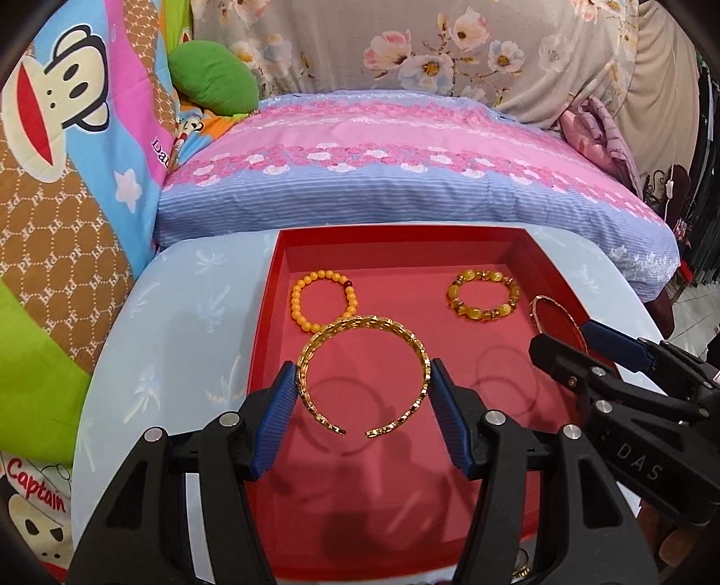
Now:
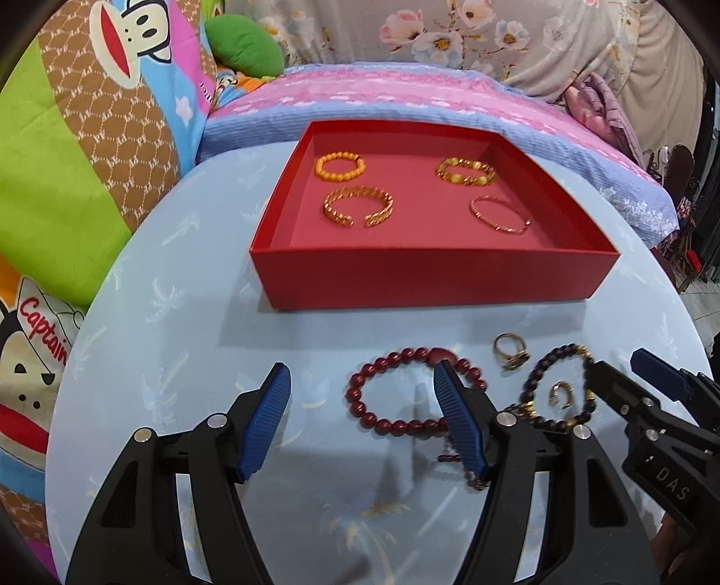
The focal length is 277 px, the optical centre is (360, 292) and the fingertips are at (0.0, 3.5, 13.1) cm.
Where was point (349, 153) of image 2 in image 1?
[335, 273]
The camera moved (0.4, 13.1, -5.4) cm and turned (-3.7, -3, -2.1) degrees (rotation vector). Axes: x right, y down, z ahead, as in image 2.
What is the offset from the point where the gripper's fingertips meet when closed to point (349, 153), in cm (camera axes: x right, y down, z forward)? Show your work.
Match in image 1: (335, 273)
Lens distortion: too large to triangulate
Depth: about 30.0 cm
Right of the camera: about -1.2 cm
Down from the camera: about -16.5 cm
Offset = (right, down, depth) - fingertips = (-1.2, -16.5, 30.0) - (0.0, 3.5, 13.1) = (-1.2, -20.0, 16.9) cm
Would closing now pinch that exact spot? no
